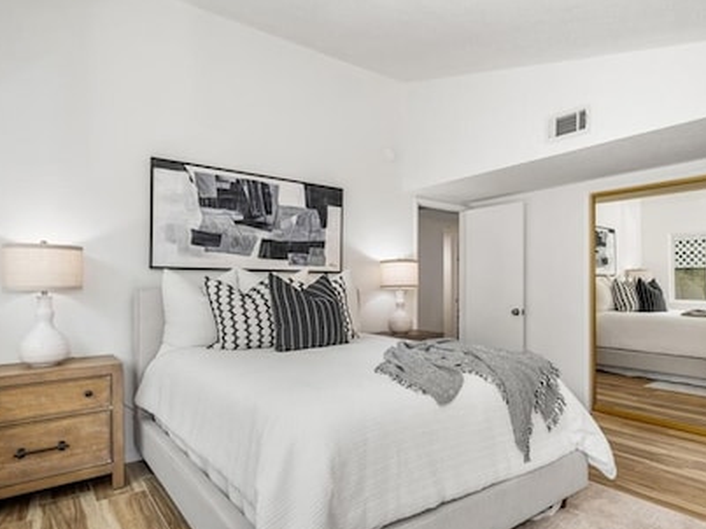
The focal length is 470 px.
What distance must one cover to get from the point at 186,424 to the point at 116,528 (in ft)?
1.99

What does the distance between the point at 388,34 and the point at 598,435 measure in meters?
2.92

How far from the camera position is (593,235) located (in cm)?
394

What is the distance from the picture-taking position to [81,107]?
3.11 meters

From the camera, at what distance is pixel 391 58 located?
12.6 ft

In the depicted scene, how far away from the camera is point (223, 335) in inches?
114

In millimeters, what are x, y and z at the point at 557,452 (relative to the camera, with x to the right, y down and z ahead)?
(973, 888, 2049)

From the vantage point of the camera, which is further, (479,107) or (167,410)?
(479,107)

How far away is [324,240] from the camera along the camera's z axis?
3.99 m

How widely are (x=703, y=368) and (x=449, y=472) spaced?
9.80 ft

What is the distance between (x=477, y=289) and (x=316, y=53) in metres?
2.75

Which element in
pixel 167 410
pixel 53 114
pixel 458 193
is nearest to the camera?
pixel 167 410

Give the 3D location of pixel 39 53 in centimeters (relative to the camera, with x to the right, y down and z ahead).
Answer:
(-179, -122, 302)

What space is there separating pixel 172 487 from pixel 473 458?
4.63 feet

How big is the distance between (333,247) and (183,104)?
152 cm

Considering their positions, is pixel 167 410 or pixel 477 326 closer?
pixel 167 410

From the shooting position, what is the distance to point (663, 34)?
8.11 feet

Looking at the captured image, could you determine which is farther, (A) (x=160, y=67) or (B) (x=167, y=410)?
(A) (x=160, y=67)

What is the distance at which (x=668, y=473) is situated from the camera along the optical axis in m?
2.55

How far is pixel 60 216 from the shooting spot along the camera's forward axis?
9.93 feet

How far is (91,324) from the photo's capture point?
3073 millimetres

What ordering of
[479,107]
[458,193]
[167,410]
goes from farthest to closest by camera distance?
[458,193] > [479,107] > [167,410]

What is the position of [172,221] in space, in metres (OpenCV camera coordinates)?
(-1.18, -0.28, 3.34)
